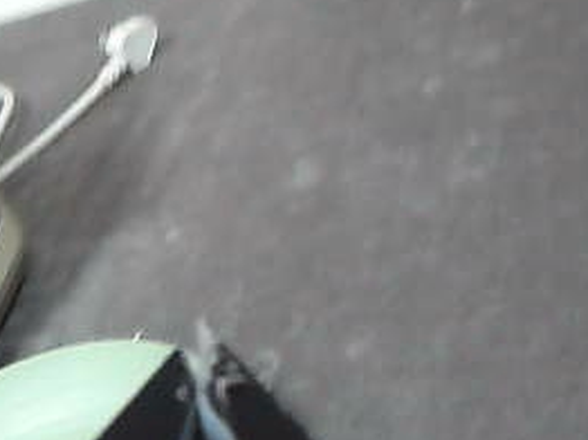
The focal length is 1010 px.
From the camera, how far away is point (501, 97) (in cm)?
50.8

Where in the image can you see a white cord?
(66, 120)

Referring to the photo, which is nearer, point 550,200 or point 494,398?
point 494,398

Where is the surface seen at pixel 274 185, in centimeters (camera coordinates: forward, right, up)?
(51.9, -1.0, 1.8)

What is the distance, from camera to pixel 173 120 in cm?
61.3

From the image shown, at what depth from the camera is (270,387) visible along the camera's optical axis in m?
0.41

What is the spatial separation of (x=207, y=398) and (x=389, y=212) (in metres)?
0.36

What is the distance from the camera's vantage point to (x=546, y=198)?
17.29 inches

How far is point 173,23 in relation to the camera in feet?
2.39

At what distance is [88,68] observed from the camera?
719 mm

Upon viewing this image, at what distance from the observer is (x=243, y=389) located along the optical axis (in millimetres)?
116

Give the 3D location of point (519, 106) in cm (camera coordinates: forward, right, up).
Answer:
(49.7, 10.8, 5.5)

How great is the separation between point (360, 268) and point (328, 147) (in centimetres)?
10.4

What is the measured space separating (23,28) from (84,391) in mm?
494

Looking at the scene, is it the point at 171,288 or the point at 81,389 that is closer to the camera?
the point at 81,389

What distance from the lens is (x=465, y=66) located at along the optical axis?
543 mm

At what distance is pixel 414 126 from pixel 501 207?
87 mm

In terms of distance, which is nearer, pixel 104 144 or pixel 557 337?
pixel 557 337

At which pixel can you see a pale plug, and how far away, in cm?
(129,46), 68.1 cm
